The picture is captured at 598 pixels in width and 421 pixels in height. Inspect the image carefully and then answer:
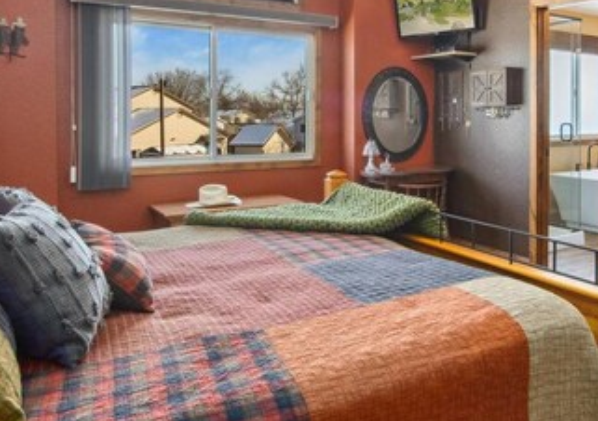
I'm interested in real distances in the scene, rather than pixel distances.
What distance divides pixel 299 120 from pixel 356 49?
2.49ft

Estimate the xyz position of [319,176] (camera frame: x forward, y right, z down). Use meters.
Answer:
(4.84, 0.19, -0.30)

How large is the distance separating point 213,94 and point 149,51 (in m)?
0.54

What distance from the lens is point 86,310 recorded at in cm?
149

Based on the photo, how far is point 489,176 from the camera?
4582 mm

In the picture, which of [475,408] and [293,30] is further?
[293,30]

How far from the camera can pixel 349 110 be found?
4.72 m

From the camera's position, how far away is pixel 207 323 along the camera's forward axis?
5.12ft

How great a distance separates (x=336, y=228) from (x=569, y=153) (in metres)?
4.08

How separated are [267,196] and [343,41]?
143 cm

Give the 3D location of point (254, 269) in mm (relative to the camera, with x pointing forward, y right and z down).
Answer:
(2031, -136, 190)

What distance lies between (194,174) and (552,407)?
11.4 ft

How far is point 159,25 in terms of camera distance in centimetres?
430

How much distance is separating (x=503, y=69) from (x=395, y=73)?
101cm

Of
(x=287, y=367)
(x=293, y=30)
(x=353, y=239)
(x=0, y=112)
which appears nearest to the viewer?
(x=287, y=367)

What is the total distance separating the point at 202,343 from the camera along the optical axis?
143 cm

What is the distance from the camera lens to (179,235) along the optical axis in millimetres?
2597

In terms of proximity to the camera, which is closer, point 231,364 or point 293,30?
point 231,364

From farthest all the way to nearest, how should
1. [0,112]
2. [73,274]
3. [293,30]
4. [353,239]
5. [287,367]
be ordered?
1. [293,30]
2. [0,112]
3. [353,239]
4. [73,274]
5. [287,367]

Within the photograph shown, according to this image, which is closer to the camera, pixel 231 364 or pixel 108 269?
pixel 231 364

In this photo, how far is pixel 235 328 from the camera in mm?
1505

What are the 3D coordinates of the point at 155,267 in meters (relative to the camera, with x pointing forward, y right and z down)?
(2.14, -0.47, 0.18)

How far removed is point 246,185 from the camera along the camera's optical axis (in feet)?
15.2
